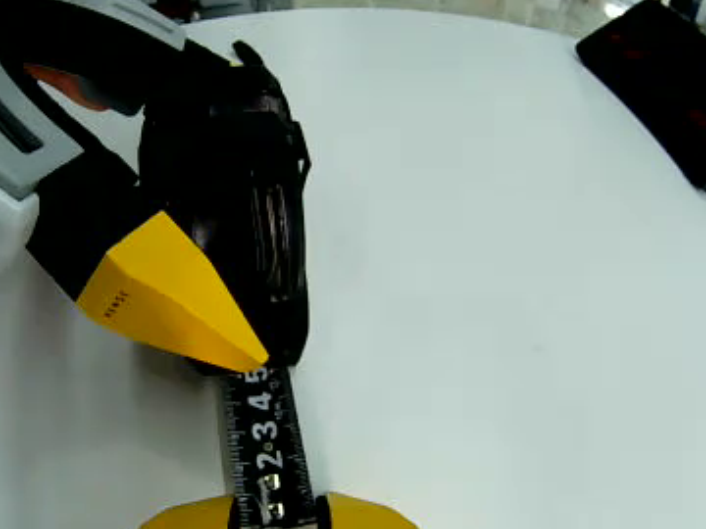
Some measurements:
The blade at pixel (x=265, y=449) or pixel (x=352, y=212), which one's closer?
Options: pixel (x=352, y=212) | the blade at pixel (x=265, y=449)
Answer:
the blade at pixel (x=265, y=449)
How far away from the viewer does pixel (x=608, y=247) sit?
Options: 21.5 cm | 37.7 cm
Answer:
21.5 cm
Is pixel (x=367, y=304) nearer than 10 cm to the camera or not?
Options: Yes | No
Answer:
No
If I'm looking through this camera, how far away is pixel (x=632, y=339)?
Options: 18.0 cm | 30.8 cm
Answer:
18.0 cm
Is pixel (x=348, y=367) less than 40 cm from the camera?
Options: Yes | No
Answer:
Yes
